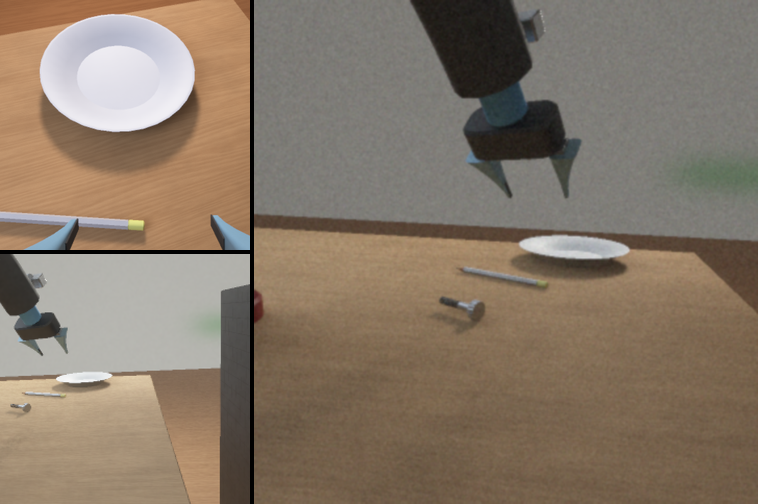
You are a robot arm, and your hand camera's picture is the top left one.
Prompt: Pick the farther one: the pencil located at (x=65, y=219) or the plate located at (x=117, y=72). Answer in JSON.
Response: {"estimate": "plate"}

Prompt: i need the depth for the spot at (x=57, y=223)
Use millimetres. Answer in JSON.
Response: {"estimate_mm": 250}

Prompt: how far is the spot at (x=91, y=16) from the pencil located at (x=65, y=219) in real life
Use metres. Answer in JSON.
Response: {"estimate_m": 1.337}

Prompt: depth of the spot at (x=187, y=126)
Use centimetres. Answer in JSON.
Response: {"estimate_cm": 30.5}

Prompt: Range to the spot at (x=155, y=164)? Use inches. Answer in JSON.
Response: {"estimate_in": 11.1}

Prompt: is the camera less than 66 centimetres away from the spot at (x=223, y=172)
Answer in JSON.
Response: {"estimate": true}

